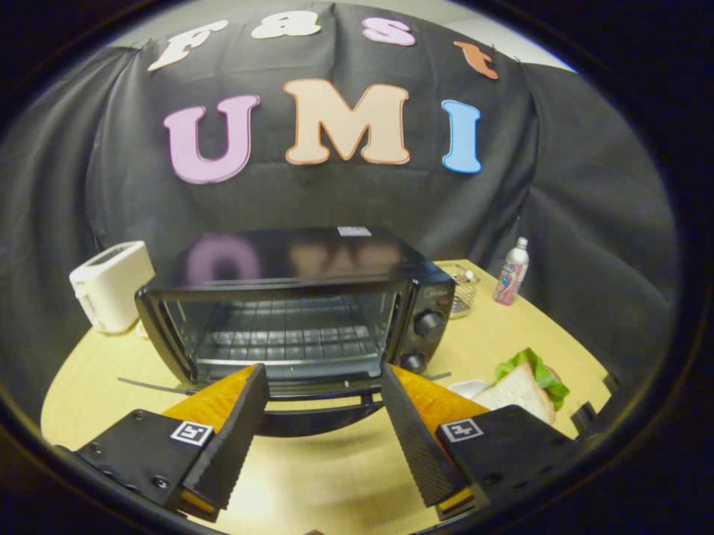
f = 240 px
closest to cam between the small white plate @ (467, 387) and the surface at (400, 383)? Answer: surface at (400, 383)
closest to cam between the toaster oven @ (300, 312) and the small bottle @ (512, 272)? Answer: toaster oven
closest to cam between the surface at (313, 236) and the surface at (441, 158)? Answer: surface at (313, 236)
closest to cam between the surface at (271, 265) and the surface at (495, 191)? Answer: surface at (271, 265)
closest to cam between the surface at (179, 422) and the surface at (303, 105)? Answer: surface at (179, 422)
What's the 3D distance the small bottle @ (512, 272) to the small white plate @ (467, 387) (cm)? Leave out the unit. Answer: 38.2
Taking depth into account, what's the distance between the surface at (400, 383) and the toaster oven @ (300, 312) (cm)? Leave out the unit. Answer: 31.1
